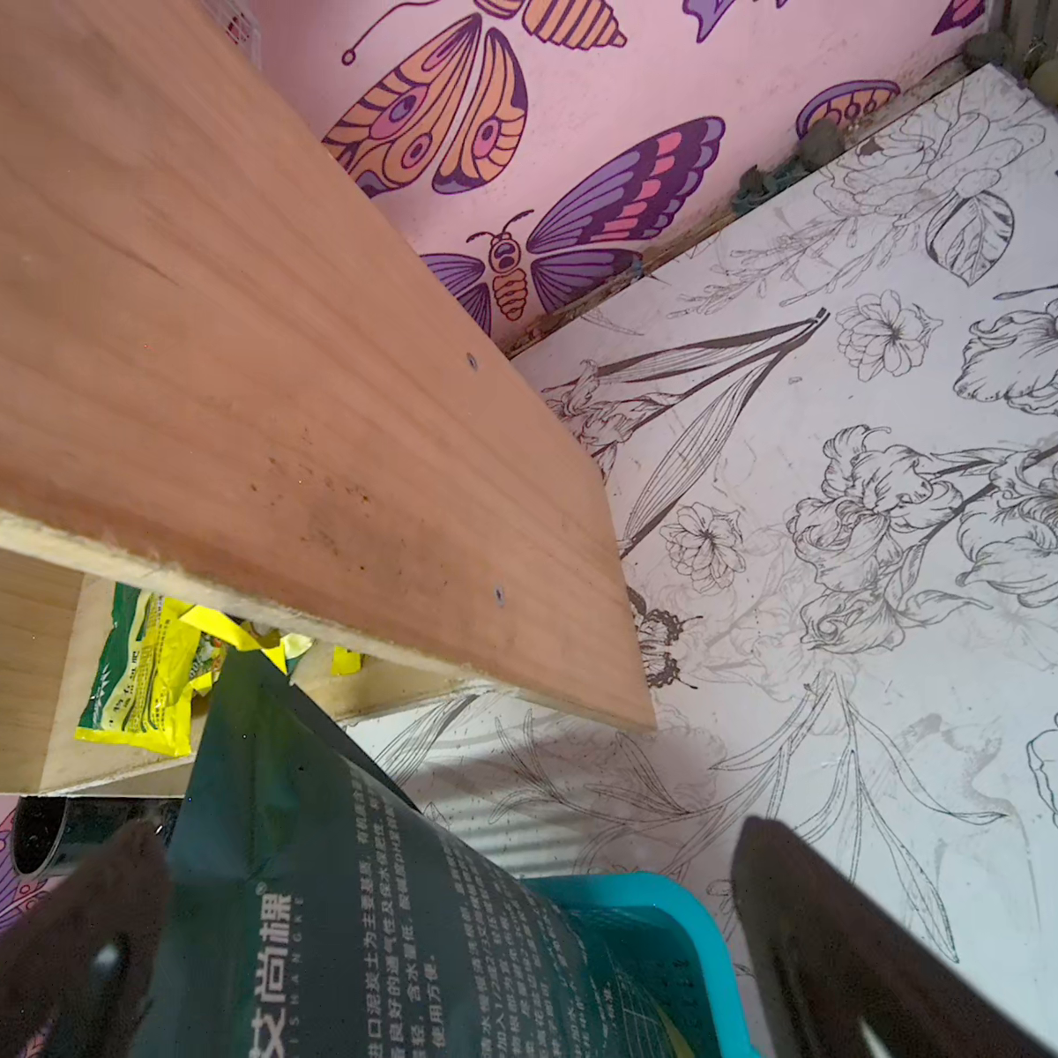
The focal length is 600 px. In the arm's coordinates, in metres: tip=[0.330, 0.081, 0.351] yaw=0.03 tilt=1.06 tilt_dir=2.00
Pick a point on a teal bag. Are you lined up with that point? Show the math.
Teal bag: at (506, 982)
Going straight down, the gripper lands at: (791, 846)
Offset right in the picture ≈ -0.055 m
Offset up in the picture ≈ -0.034 m
Picture right, in the arm's axes = (cos(yaw), sin(yaw)) = (cos(0.03), sin(0.03)) = (1.000, 0.030)
Picture up, in the arm's axes = (-sin(yaw), cos(yaw)) = (-0.030, 1.000)
Move = offset right · picture right + offset up · picture up = -0.055 · (1.000, 0.030) + (-0.034) · (-0.030, 1.000) = (-0.054, -0.036) m
Target = tip + move = (0.330, 0.081) + (-0.054, -0.036) = (0.276, 0.045) m
Distance to move = √((-0.054)² + (-0.036)²) = 0.065 m
Lined up (within 0.02 m)? 0.065 ≥ 0.02, so no
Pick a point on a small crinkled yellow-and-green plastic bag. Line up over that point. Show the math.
Small crinkled yellow-and-green plastic bag: at (165, 644)
Going straight down, the gripper lands at: (791, 846)
Offset right in the picture ≈ -0.251 m
Offset up in the picture ≈ 0.091 m
Picture right, in the arm's axes = (cos(yaw), sin(yaw)) = (cos(0.03), sin(0.03)) = (1.000, 0.030)
Picture up, in the arm's axes = (-sin(yaw), cos(yaw)) = (-0.030, 1.000)
Move = offset right · picture right + offset up · picture up = -0.251 · (1.000, 0.030) + 0.091 · (-0.030, 1.000) = (-0.254, 0.083) m
Target = tip + move = (0.330, 0.081) + (-0.254, 0.083) = (0.076, 0.164) m
Distance to move = √((-0.254)² + 0.083²) = 0.267 m
Lined up already (within 0.02 m)? 0.267 ≥ 0.02, so no
